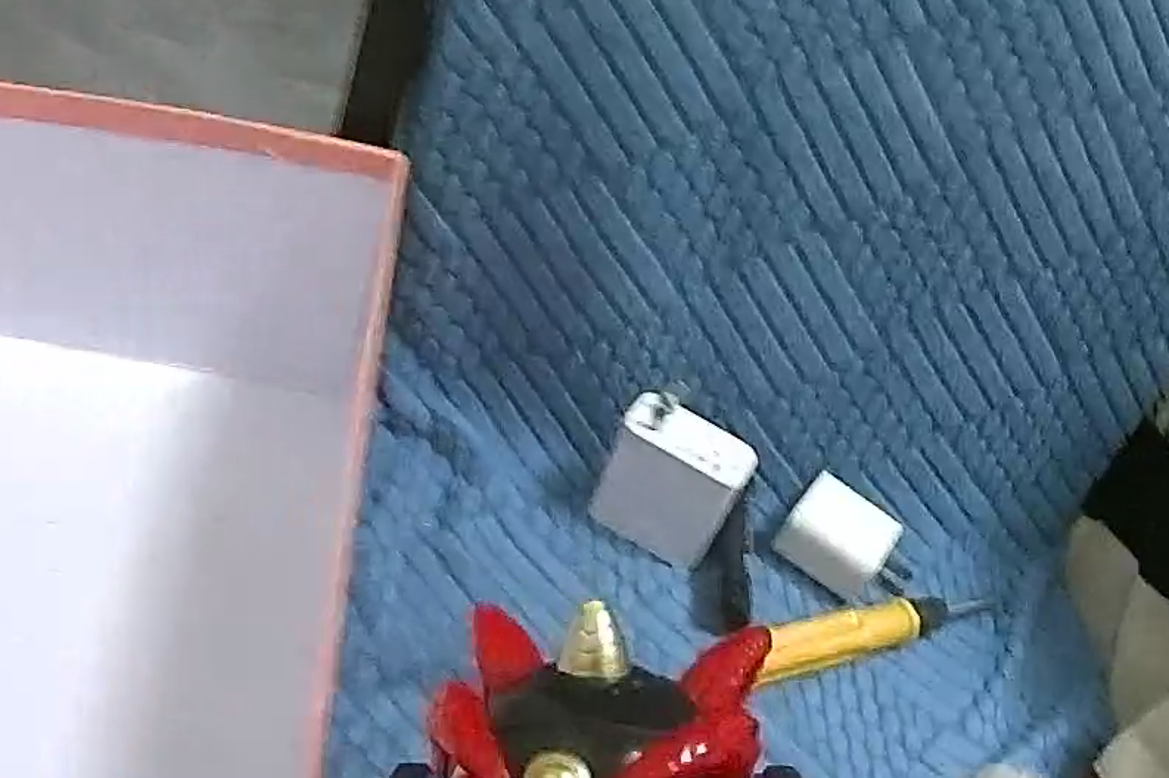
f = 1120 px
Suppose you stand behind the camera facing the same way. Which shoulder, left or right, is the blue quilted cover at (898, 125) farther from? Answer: Left.
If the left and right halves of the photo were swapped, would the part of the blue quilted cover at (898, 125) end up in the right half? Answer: No.
